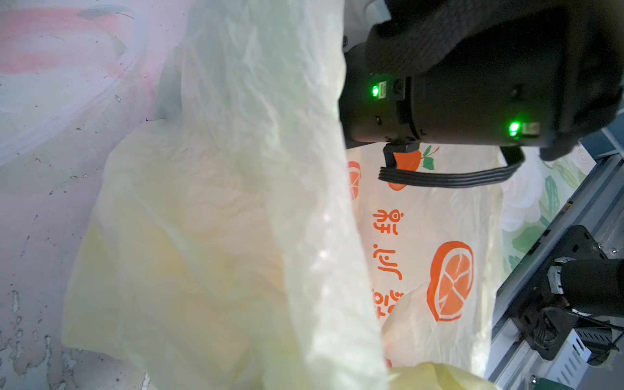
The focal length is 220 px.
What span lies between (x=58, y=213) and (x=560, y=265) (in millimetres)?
582

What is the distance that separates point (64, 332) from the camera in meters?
0.182

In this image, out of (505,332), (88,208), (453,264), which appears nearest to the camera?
(453,264)

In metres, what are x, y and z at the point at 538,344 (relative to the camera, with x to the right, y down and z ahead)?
(0.288, 0.153, 0.269)

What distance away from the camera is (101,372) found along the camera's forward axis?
0.184 meters

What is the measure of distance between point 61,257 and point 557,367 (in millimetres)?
559

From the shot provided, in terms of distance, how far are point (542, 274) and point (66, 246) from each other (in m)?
0.548

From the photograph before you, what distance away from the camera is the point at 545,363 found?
270 mm

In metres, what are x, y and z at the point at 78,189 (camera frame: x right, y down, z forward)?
(-0.216, -0.019, 0.208)

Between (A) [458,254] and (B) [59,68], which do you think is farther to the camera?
(B) [59,68]

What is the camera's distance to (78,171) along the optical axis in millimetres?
211

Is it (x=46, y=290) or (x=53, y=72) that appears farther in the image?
(x=53, y=72)

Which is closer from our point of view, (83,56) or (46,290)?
(46,290)

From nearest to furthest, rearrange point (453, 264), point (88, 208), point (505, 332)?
point (453, 264) → point (88, 208) → point (505, 332)

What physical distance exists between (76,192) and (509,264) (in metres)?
0.510

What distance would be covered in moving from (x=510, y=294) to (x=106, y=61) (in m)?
0.549

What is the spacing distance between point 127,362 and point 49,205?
151 mm

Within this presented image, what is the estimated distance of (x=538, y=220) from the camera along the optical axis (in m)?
0.325

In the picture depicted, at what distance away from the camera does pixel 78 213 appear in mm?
204

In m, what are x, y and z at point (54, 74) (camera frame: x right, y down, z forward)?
(-0.256, -0.131, 0.224)

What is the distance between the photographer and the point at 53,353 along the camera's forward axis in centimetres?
17.9

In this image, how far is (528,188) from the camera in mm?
332

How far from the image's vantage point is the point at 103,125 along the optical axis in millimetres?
225
